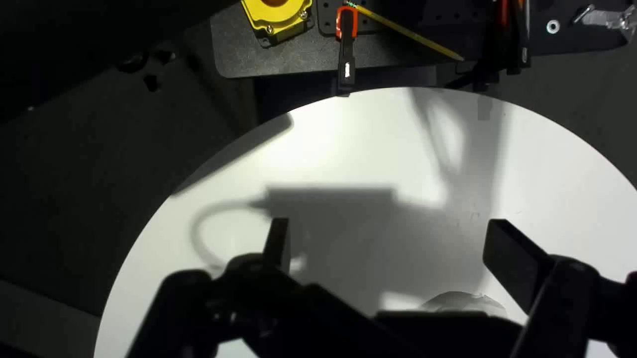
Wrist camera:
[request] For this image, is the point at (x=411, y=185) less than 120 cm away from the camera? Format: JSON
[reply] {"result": true}
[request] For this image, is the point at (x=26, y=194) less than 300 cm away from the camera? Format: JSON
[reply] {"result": true}
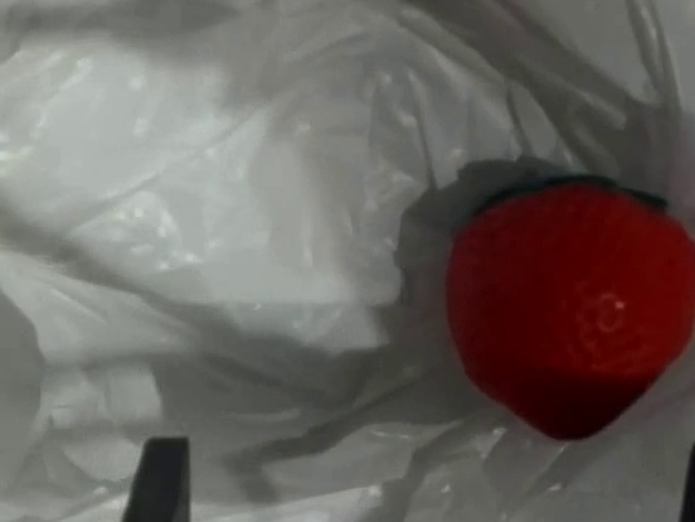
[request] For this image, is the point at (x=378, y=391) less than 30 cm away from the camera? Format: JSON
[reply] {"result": true}
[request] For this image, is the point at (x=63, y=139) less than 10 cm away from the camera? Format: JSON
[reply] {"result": false}
